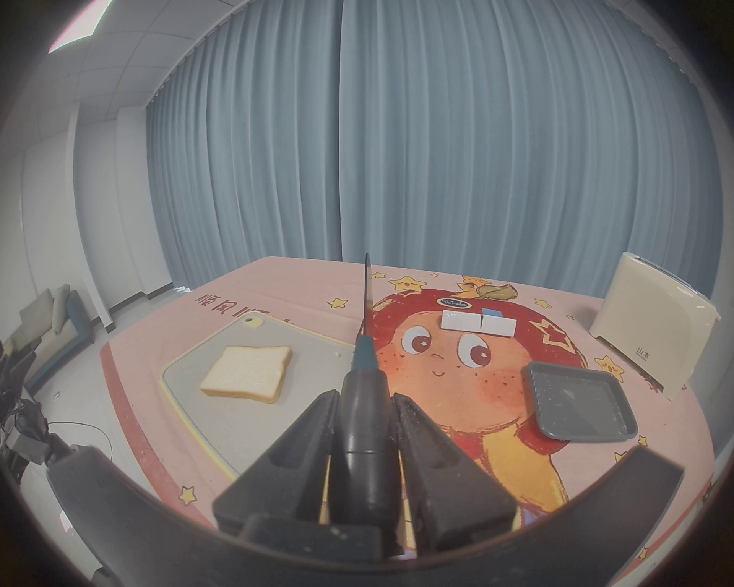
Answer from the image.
Q1. What's the 3D distance pixel 305,202 to pixel 211,401 (cm)?
A1. About 110.8 cm

Q2. How far away from the viewer does pixel 189,256 sit (cm)?
A2. About 178.5 cm

Q3. Is pixel 305,202 or pixel 507,411 the nearer one?
A3. Pixel 507,411

Q4. Need depth of pixel 211,401 from the camera. Give it in cm.
A4. About 16.7 cm

